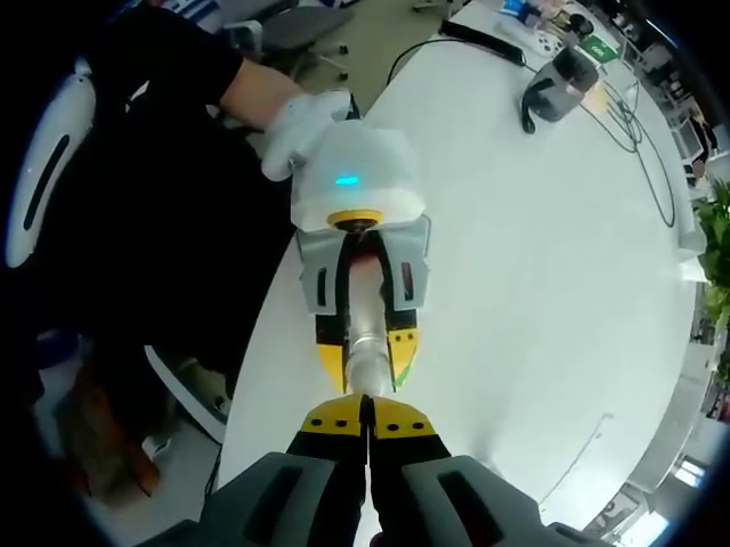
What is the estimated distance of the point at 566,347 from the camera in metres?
0.22

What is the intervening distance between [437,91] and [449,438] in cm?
42.3

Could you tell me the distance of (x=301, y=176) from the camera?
96 mm

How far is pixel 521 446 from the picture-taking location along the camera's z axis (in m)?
0.21

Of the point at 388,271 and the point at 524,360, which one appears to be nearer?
the point at 388,271

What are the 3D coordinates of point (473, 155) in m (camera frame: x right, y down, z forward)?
(0.115, -0.148, 0.238)

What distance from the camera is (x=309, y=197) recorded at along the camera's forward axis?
0.310 feet

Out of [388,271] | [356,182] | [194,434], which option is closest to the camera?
[356,182]

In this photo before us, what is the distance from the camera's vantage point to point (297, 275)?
22.7cm

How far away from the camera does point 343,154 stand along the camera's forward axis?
92 mm

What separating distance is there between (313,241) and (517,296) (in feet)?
0.70

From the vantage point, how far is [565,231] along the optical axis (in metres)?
0.24

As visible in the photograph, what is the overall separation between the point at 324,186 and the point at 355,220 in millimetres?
23

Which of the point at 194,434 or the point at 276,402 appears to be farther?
the point at 194,434

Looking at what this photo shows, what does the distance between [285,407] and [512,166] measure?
38.3cm

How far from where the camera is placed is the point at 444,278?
0.756 feet

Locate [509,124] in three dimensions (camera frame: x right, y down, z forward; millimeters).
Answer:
(183, -215, 240)
